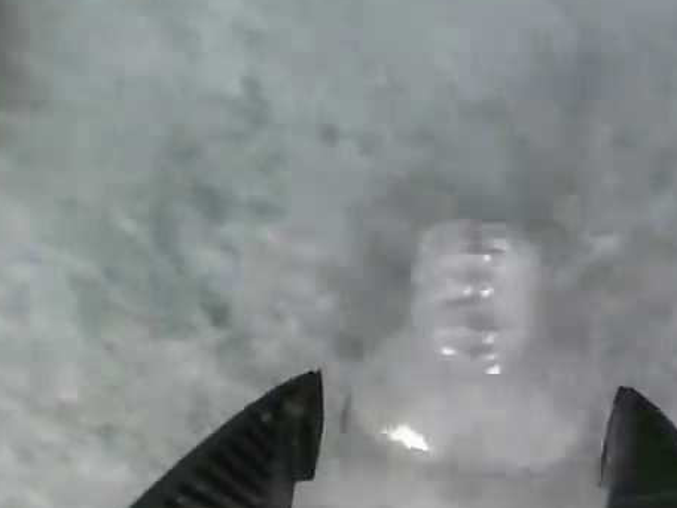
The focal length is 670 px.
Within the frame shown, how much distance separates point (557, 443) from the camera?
130mm

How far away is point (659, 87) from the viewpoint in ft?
0.350

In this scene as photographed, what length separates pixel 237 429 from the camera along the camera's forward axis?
11.1 cm

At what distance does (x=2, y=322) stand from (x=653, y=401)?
12.7 cm

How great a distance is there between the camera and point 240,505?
0.317ft

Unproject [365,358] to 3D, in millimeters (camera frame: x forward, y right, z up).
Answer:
(129, 5, -20)

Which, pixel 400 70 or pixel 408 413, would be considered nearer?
pixel 400 70

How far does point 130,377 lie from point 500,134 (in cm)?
8.5

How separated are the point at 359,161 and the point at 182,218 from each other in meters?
0.034

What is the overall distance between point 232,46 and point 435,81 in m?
0.033

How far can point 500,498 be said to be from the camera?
13.2 centimetres

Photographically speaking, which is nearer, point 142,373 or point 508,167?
point 508,167

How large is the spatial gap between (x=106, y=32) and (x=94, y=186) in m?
0.026

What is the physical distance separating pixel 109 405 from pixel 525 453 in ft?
0.278

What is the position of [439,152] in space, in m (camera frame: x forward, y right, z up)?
(0.114, 0.017, 0.017)

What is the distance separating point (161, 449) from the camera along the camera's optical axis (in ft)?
0.462

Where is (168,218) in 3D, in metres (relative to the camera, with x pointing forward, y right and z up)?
(0.124, -0.030, 0.006)

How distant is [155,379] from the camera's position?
0.135m

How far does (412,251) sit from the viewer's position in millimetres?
121

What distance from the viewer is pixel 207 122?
0.117 m

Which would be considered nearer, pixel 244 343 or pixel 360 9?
pixel 360 9
